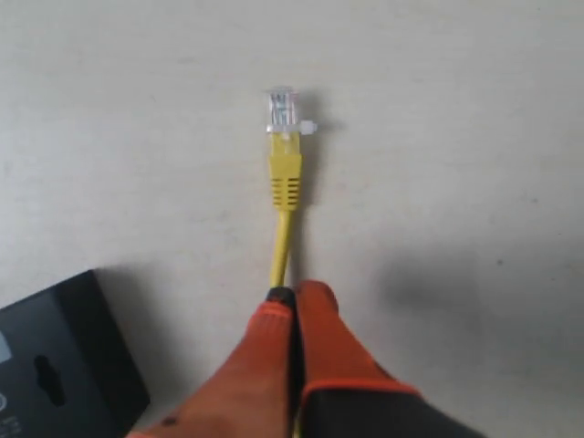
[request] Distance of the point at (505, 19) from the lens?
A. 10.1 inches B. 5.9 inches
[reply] B. 5.9 inches
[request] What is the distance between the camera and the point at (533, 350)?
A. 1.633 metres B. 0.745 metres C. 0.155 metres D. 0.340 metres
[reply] C. 0.155 metres
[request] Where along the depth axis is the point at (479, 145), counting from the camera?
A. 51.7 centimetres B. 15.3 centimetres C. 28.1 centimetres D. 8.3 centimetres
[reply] B. 15.3 centimetres
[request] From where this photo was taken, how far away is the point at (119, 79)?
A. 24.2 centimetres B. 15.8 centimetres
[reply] B. 15.8 centimetres
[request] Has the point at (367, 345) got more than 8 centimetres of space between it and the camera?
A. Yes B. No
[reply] A. Yes
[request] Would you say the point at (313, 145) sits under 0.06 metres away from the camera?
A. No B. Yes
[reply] A. No
